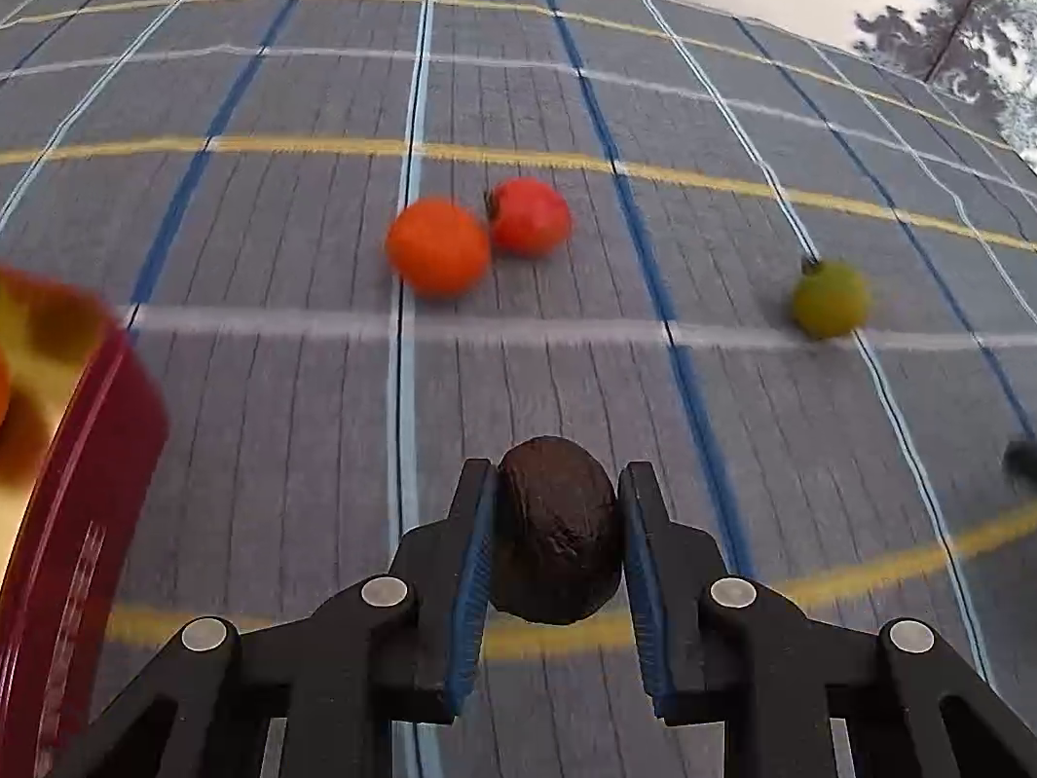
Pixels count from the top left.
Measured against the green fruit at <831, 298>, the maroon tin at <66, 539> falls to the left in the image.
Moving the red fruit at <531, 218> over to the green fruit at <831, 298> requires a horizontal shift in the frame to the right.
For the green fruit at <831, 298> to end up where the dark brown fruit at <558, 554> is, the camera-frame move is 11.7 centimeters to the left, 5.3 centimeters down and 12.9 centimeters back.
In the frame, the maroon tin at <66, 539> relative to the orange fruit at <438, 247> is on the left.
Vertical direction in the photo, the dark brown fruit at <558, 554> to the red fruit at <531, 218>: up.
Pushing the maroon tin at <66, 539> to the orange fruit at <438, 247> moves it, in depth from the camera, farther
Against the red fruit at <531, 218>, in depth from the camera, the maroon tin at <66, 539> is closer.
Along the image's vertical axis, the orange fruit at <438, 247> is displaced from the dark brown fruit at <558, 554> in this direction: up.
